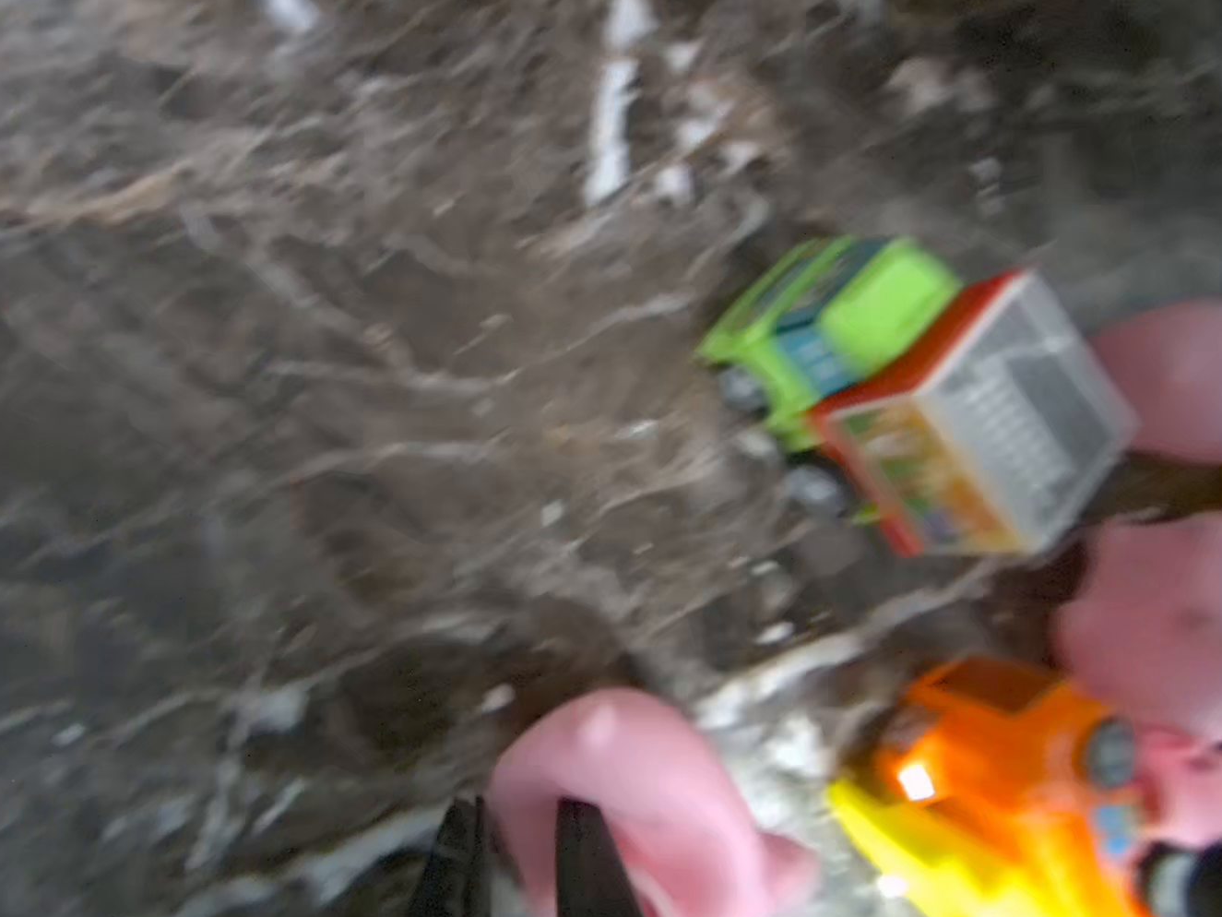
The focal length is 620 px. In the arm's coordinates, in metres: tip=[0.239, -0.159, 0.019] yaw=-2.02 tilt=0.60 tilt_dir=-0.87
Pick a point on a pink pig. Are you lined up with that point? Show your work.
Pink pig: pixel (617, 751)
Going straight down, the gripper lands at: (525, 827)
Error right in the picture ≈ 0.010 m
Error up in the picture ≈ 0.014 m
Picture right, in the arm's axes = (cos(yaw), sin(yaw)) = (cos(-2.02), sin(-2.02)) = (-0.434, -0.901)
Picture up, in the arm's axes = (-sin(yaw), cos(yaw)) = (0.901, -0.434)
Move = error right × picture right + error up × picture up = 0.010 × (-0.434, -0.901) + 0.014 × (0.901, -0.434) = (0.008, -0.015) m
Target = tip + move = (0.239, -0.159) + (0.008, -0.015) = (0.247, -0.174) m
Length of the move = √(0.008² + (-0.015)²) = 0.017 m
Lined up (within 0.02 m)? 0.017 < 0.02, so yes
